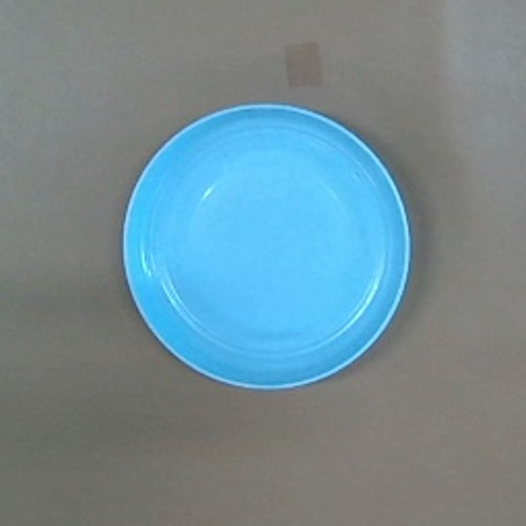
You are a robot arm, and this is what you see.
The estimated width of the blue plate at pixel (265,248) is 199mm.
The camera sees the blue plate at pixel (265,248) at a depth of 570mm.
